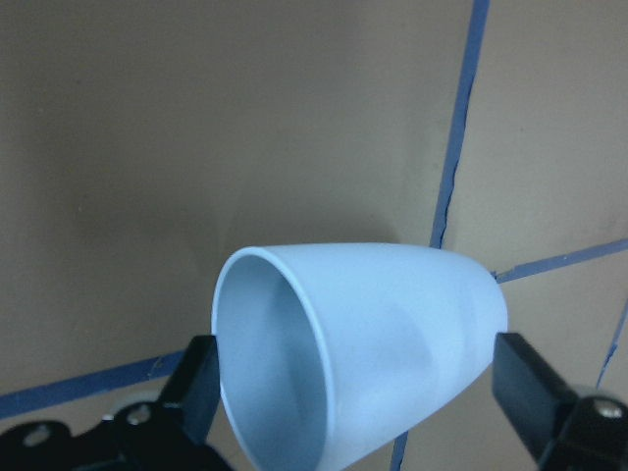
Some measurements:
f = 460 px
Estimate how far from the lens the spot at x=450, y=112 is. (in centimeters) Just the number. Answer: 21.6
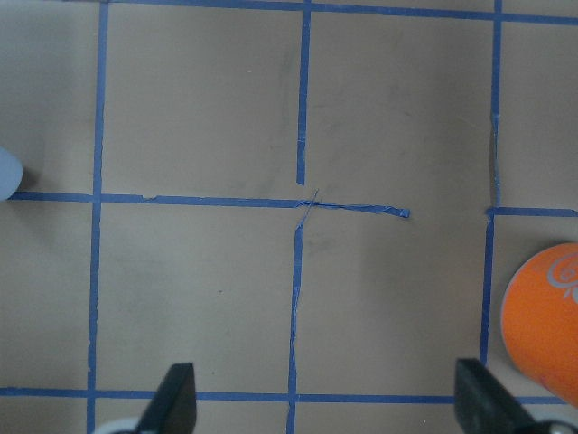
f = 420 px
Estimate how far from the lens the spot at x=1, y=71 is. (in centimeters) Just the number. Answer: 49.4
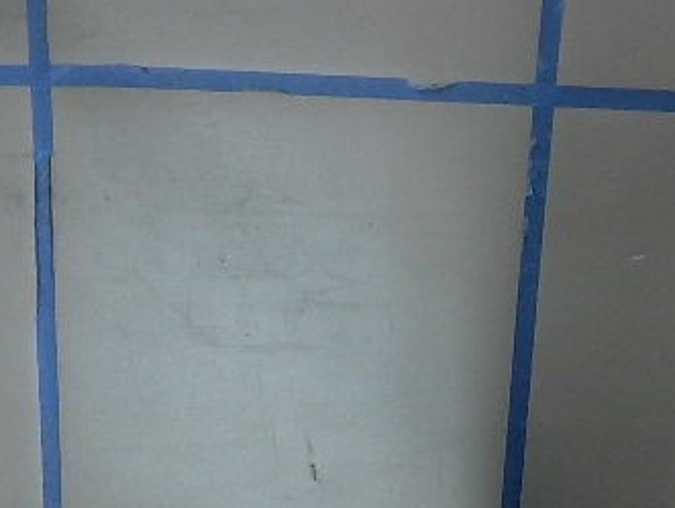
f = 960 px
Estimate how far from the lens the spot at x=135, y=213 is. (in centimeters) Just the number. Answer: 47.5
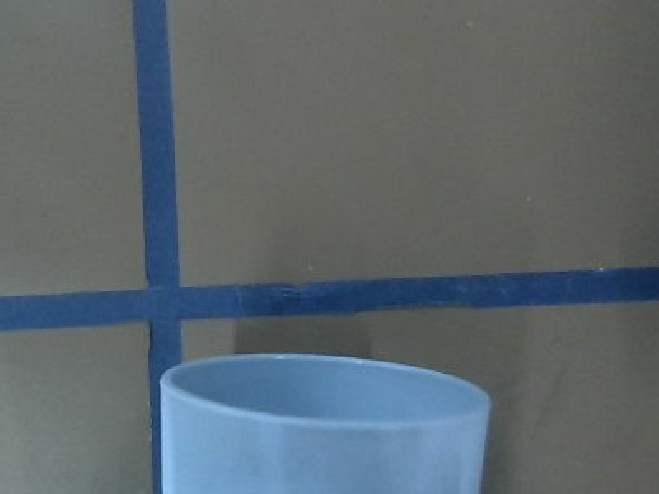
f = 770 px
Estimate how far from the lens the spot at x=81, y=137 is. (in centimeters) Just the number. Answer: 22.1
